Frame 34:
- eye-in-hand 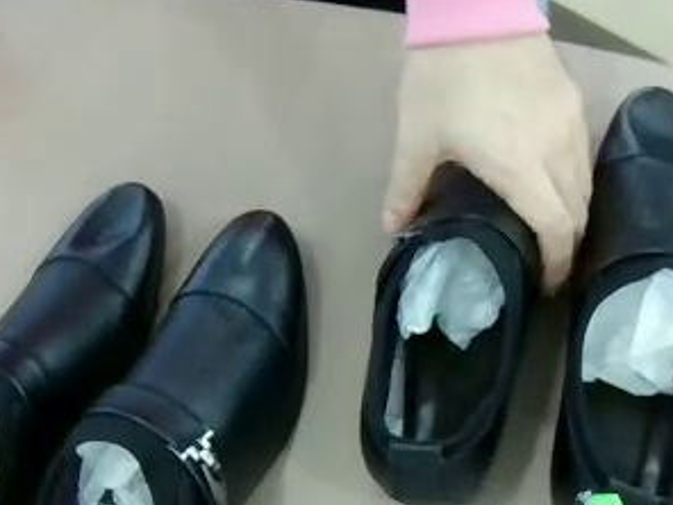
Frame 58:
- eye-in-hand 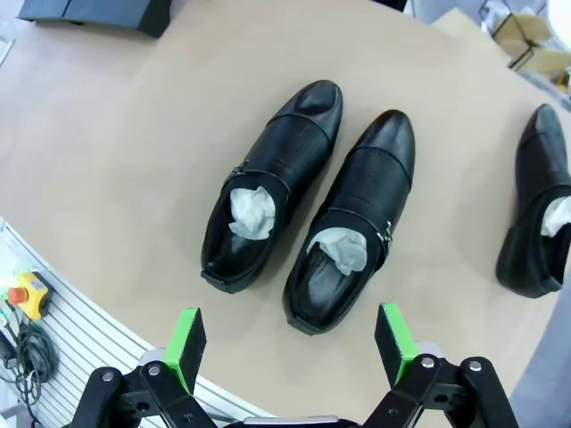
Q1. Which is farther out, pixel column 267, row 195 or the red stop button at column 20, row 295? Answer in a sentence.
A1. That's the red stop button at column 20, row 295.

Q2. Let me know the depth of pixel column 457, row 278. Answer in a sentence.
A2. It's about 365mm away.

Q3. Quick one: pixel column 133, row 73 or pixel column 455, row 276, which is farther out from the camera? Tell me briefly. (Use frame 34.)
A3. Farther: pixel column 133, row 73

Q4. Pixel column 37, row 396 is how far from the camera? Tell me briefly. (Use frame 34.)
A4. Around 417mm.

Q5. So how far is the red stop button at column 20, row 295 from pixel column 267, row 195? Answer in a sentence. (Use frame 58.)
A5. The distance is about 598mm.

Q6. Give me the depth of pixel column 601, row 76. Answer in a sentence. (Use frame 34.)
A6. It's 517mm away.

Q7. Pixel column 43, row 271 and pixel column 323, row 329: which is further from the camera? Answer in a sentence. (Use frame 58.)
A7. Pixel column 43, row 271, it's more distant.

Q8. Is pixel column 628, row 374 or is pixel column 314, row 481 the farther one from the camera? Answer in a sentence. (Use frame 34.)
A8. I think pixel column 314, row 481.

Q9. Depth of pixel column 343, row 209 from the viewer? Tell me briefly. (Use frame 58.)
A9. 300mm.

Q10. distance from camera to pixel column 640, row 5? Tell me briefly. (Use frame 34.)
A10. Maybe 1380mm.

